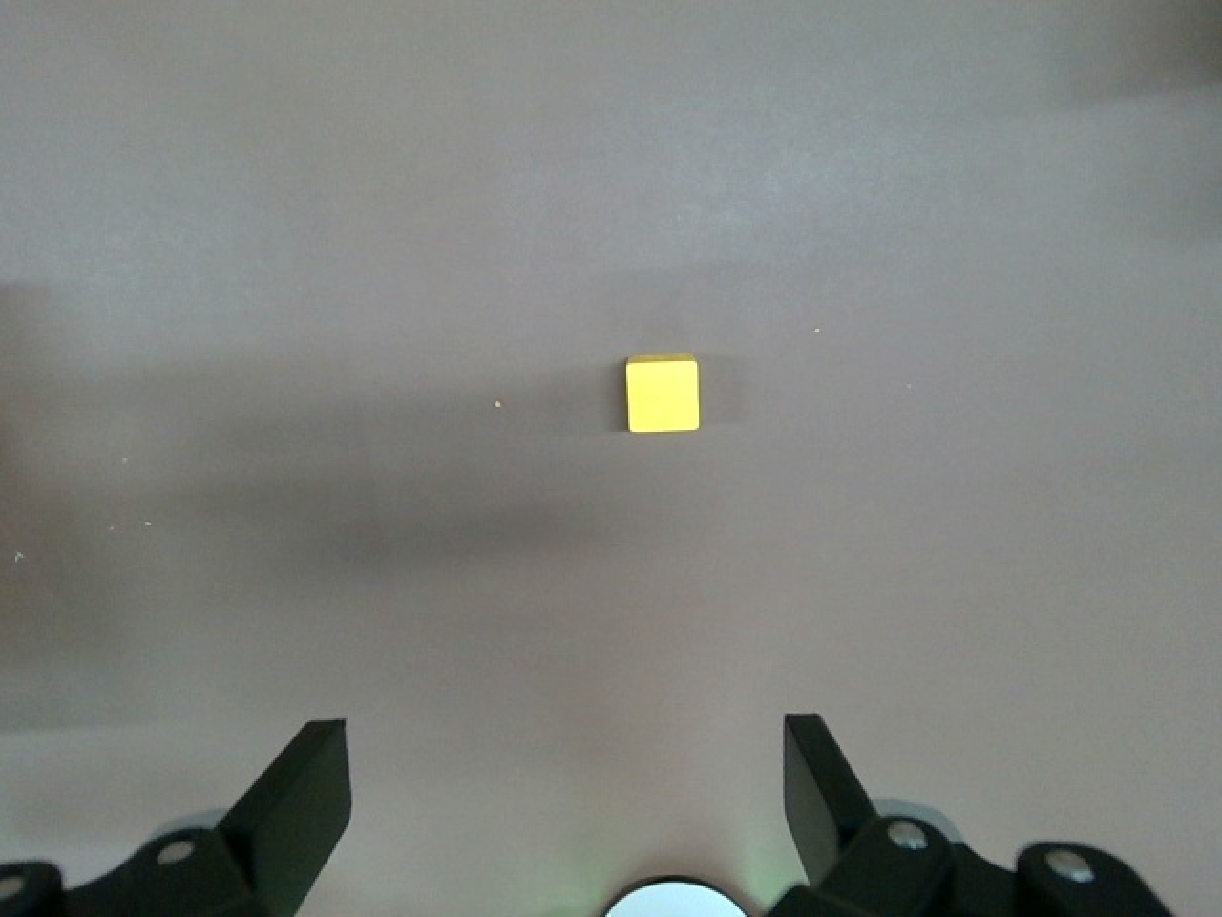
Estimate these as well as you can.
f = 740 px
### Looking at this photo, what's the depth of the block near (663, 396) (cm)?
51.9 centimetres or so.

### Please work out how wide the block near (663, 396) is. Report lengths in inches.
2.1 inches

